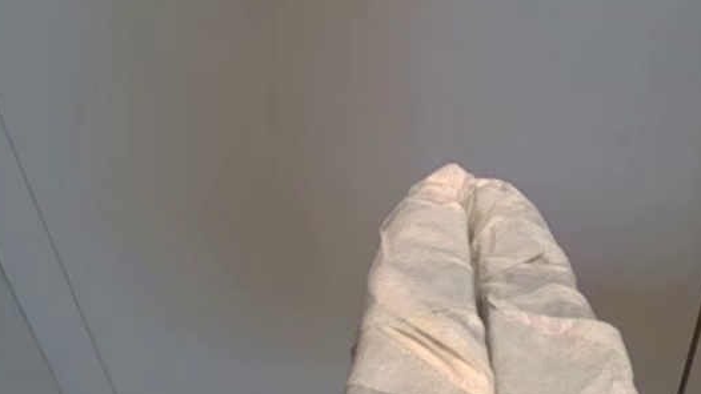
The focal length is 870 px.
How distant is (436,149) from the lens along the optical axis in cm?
49.2

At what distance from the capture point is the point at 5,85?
20.47 inches

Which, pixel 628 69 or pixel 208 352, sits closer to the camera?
pixel 628 69

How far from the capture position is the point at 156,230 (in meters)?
0.57

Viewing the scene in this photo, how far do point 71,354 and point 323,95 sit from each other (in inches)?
12.45

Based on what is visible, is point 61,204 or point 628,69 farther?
point 61,204

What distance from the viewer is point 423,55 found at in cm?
46.0

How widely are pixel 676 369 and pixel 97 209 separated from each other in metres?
0.40

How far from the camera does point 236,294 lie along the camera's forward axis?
1.942ft

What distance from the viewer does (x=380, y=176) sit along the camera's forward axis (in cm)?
51.0

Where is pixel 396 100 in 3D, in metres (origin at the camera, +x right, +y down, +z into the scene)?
(0.025, -0.052, 0.479)

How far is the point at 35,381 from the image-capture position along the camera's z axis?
25.78 inches

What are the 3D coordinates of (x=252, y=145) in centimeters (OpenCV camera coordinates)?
(-5.7, -2.9, 51.5)

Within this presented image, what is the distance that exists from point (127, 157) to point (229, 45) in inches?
4.30

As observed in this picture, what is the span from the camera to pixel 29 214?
58.1 centimetres

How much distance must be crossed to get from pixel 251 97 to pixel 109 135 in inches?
3.82

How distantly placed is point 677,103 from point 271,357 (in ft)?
1.09

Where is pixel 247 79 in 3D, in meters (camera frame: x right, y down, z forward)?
(-0.057, -0.065, 0.488)

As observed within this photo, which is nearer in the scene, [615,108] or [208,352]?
[615,108]

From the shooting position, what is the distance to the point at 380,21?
453mm

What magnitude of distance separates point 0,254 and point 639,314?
0.43 meters
